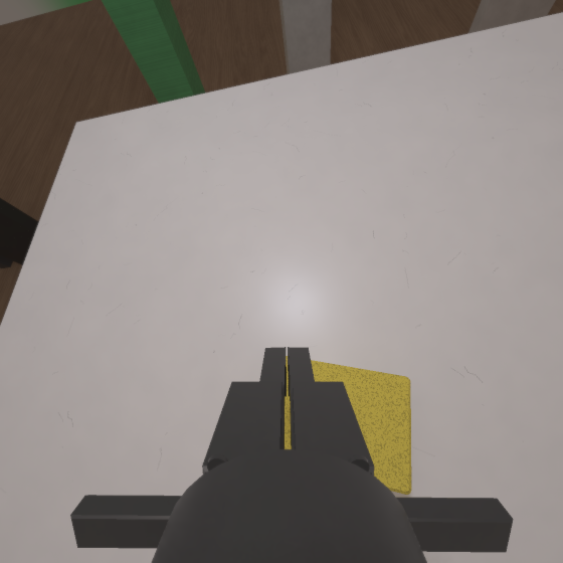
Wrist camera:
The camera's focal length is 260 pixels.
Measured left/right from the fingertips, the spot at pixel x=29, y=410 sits 9.8 inches left.
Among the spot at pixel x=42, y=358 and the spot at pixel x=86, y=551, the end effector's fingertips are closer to the spot at pixel x=86, y=551.
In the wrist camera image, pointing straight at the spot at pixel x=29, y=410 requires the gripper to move down.
